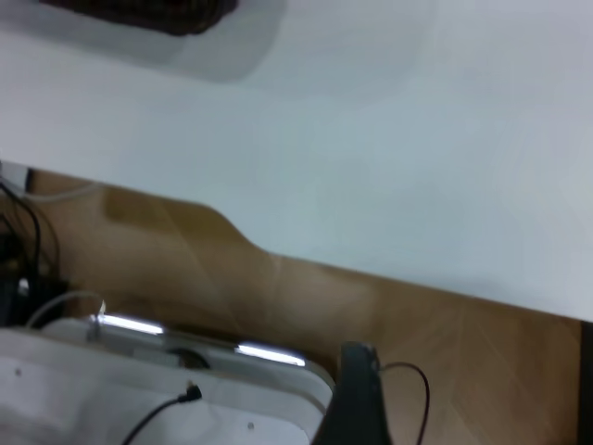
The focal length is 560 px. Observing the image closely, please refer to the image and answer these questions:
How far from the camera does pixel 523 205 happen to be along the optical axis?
0.400m

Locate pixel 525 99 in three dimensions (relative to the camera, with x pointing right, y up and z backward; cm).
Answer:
(16.5, 9.0, -40.1)

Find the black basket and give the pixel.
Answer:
[147,10]

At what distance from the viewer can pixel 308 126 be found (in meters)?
0.417

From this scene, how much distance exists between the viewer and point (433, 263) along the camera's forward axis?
408mm

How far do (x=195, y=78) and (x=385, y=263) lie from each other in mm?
199

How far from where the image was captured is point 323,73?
16.38 inches

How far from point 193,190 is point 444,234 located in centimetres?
18.8

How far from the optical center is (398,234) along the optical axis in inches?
16.16

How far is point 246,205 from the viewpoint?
0.421 m

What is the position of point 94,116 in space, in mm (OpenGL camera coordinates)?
(-151, 85, -434)

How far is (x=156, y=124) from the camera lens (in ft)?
1.407

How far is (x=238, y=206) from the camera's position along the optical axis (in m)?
0.422

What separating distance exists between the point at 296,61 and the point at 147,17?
0.358 ft

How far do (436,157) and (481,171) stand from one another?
0.032 metres
